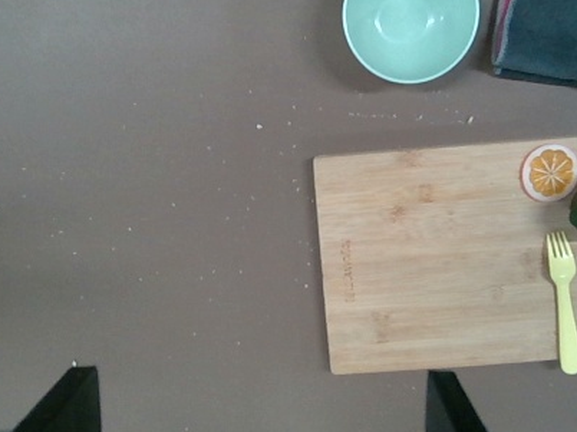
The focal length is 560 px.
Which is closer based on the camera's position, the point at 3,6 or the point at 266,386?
the point at 3,6

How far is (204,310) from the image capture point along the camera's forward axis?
2.006 feet

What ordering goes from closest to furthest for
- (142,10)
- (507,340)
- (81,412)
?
(81,412) < (142,10) < (507,340)

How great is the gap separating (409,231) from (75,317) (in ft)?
1.23

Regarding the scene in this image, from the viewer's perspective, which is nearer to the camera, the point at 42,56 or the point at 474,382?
the point at 42,56

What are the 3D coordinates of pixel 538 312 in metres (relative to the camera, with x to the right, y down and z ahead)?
(0.260, 0.100, 0.573)

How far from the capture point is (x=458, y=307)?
0.58 m

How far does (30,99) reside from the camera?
0.56 meters

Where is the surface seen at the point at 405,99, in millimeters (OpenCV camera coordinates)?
(116, -115, 541)

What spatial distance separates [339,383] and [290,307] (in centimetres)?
10.4

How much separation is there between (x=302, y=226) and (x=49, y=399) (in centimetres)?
45.3

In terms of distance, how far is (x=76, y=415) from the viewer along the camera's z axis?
0.461ft

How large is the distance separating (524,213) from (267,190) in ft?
0.85

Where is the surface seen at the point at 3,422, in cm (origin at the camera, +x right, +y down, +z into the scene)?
(-32.9, 23.9, 66.4)

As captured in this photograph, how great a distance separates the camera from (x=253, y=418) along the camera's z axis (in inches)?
25.26

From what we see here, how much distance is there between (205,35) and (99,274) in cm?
27.9

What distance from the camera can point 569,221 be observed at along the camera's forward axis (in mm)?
546

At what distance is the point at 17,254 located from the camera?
60.9 centimetres

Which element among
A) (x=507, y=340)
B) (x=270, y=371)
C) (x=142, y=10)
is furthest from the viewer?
(x=270, y=371)

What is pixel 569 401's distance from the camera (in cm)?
61.1

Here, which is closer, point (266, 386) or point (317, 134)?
point (317, 134)

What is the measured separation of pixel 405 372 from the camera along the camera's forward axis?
61.4cm

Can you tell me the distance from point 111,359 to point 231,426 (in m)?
0.16
